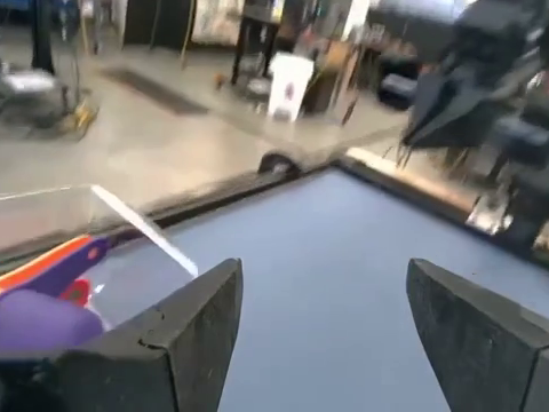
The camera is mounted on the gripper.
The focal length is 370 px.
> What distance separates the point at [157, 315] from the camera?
about 71 mm
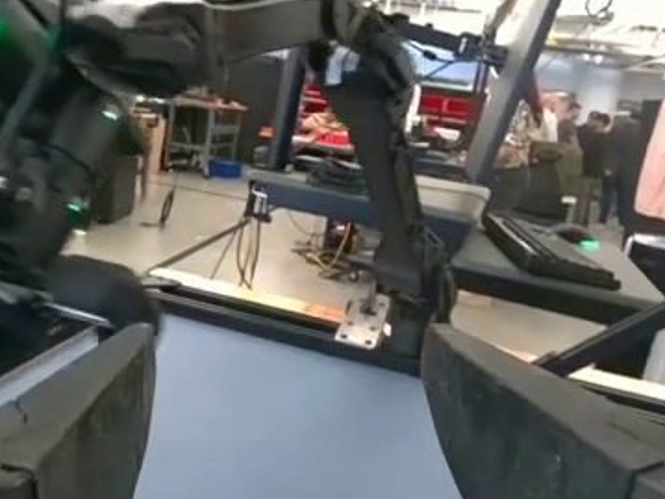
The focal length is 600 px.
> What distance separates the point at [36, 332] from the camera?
about 275 mm
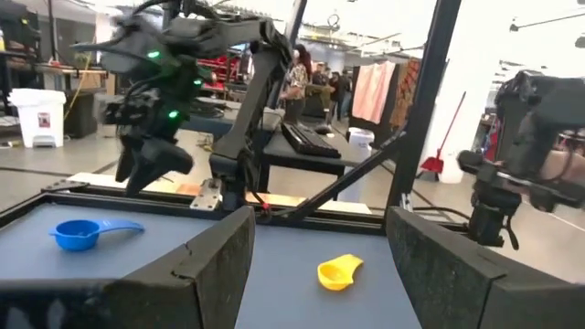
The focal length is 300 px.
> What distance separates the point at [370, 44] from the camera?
about 4714 mm
